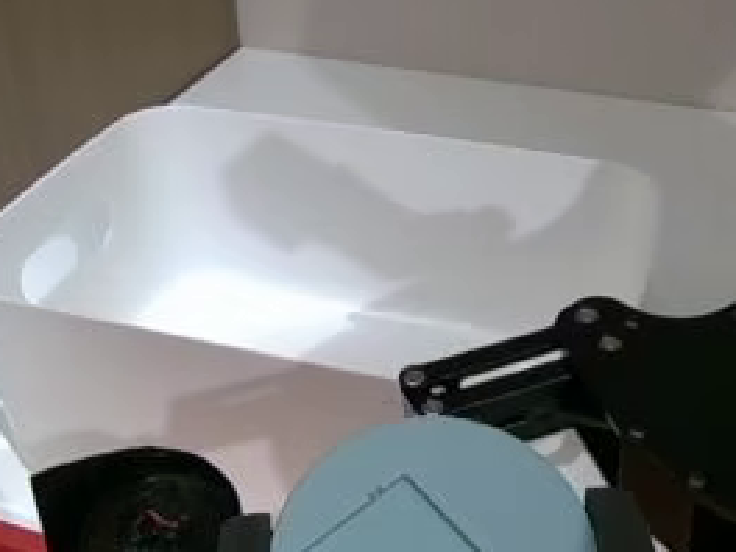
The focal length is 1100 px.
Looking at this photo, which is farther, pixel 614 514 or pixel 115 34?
pixel 115 34

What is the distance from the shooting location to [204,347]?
43.7cm

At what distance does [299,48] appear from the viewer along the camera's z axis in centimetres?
93.8

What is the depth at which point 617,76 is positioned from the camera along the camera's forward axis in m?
0.837

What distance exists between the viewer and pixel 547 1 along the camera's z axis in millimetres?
828

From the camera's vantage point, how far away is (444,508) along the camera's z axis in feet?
0.579

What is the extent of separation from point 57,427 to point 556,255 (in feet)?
0.881

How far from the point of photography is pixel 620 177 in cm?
56.3

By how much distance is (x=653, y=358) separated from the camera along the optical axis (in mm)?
240

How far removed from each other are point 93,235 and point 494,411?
1.300ft

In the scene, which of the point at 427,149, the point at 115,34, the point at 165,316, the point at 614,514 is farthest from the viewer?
the point at 115,34

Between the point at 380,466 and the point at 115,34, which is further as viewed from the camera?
the point at 115,34

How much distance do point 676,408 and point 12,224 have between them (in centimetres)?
38.2

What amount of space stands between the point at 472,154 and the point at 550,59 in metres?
0.305

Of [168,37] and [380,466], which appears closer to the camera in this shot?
[380,466]

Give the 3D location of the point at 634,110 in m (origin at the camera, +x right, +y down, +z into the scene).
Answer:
(0.204, -0.127, 0.832)

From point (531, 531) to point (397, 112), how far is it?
69.0 cm

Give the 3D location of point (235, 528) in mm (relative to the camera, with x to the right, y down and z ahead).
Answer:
(-21, 40, 179)

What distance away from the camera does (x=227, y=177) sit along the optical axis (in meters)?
0.629

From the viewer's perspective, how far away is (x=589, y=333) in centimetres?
24.7

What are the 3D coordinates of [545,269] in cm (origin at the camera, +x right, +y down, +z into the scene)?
(9.6, -0.4, 59.8)

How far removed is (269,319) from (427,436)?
0.462m

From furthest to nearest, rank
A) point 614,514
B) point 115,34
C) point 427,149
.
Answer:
point 115,34, point 427,149, point 614,514
